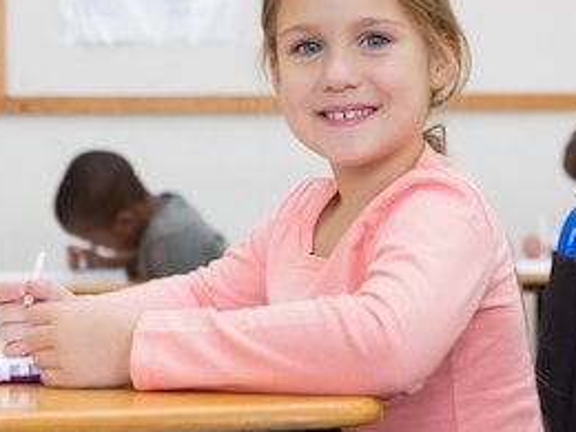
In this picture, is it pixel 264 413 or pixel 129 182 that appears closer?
pixel 264 413

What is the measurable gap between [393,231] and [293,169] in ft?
6.88

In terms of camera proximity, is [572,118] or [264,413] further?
[572,118]

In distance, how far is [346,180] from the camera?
4.02 feet

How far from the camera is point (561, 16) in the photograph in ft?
10.6

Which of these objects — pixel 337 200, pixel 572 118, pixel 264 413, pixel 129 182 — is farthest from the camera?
pixel 572 118

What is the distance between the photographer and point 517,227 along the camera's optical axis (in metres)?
3.21

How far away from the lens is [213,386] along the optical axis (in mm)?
947

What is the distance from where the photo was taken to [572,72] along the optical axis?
324 cm

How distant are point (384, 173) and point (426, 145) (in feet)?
0.20

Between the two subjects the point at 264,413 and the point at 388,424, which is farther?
the point at 388,424

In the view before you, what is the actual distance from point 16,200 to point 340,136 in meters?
1.96

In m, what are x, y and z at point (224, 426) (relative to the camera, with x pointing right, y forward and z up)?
(-0.04, 0.84, -0.14)

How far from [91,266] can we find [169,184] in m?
0.43

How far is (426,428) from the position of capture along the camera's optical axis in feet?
3.43

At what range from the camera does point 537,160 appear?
3.21 m

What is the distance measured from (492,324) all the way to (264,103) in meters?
2.06

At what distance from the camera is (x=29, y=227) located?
3.01 metres

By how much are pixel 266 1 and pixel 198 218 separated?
53.9 inches

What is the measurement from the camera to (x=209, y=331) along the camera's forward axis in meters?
0.95

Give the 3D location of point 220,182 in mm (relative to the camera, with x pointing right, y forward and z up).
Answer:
(-165, 3089, 81)

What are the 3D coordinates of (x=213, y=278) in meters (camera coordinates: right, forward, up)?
(-0.08, 1.36, -0.07)

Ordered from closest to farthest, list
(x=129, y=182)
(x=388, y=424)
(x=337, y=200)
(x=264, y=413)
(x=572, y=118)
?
(x=264, y=413) → (x=388, y=424) → (x=337, y=200) → (x=129, y=182) → (x=572, y=118)
